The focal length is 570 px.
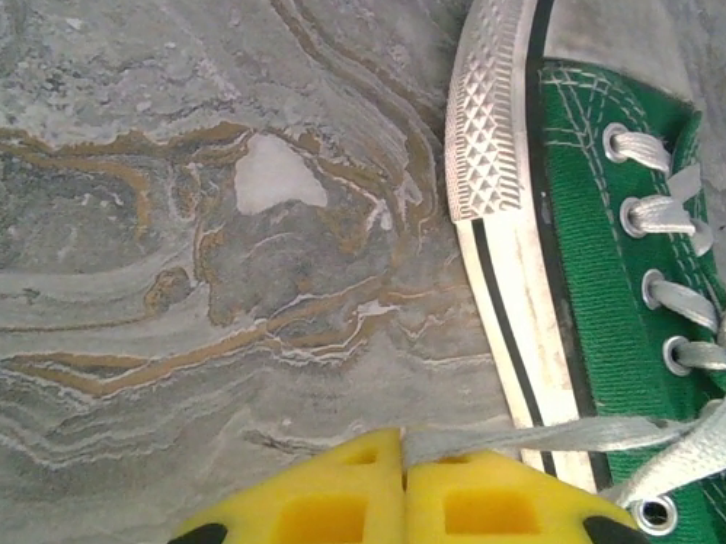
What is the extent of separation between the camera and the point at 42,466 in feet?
0.311

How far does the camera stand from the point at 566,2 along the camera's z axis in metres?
0.133

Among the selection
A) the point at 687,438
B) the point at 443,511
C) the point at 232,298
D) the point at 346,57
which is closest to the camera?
the point at 443,511

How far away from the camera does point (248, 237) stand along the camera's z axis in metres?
0.120

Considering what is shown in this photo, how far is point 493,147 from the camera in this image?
0.444 ft

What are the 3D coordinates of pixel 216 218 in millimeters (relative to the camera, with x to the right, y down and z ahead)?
(-30, -11, 117)

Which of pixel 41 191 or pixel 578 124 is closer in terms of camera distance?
pixel 41 191

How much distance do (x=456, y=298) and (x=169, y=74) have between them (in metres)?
0.085

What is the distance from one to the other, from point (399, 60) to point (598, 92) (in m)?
0.052

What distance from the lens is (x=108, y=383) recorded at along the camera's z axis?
0.102 m

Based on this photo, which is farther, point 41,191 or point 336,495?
point 41,191

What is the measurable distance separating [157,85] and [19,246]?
1.61 inches

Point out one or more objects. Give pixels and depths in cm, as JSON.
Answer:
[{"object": "sneaker", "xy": [600, 288], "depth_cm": 12.4}, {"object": "bench", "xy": [134, 186], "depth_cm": 10.9}]

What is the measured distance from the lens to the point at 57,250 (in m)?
0.101

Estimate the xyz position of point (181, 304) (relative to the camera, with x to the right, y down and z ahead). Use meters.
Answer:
(-0.034, 0.006, 0.110)

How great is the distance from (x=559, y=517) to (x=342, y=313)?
73mm

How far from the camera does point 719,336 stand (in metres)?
0.130

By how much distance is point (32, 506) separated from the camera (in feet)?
0.306
